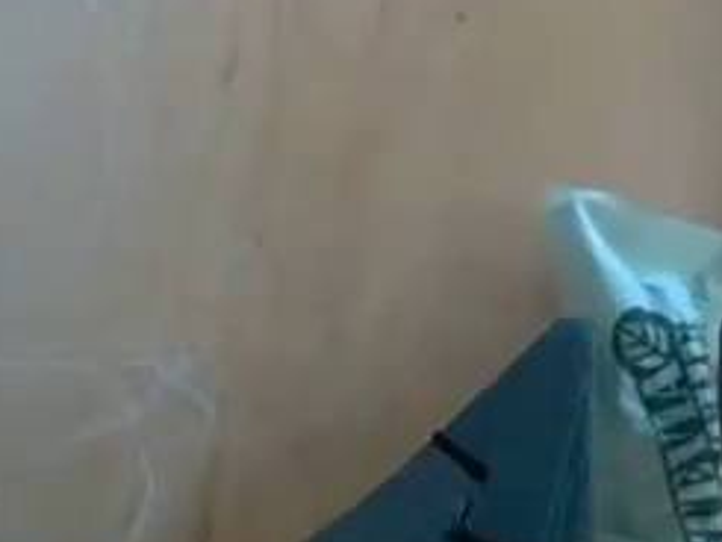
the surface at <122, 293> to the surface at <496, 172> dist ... 5 cm
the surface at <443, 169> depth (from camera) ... 12 cm
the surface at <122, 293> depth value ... 12 cm
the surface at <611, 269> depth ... 11 cm
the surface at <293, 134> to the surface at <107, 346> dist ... 3 cm
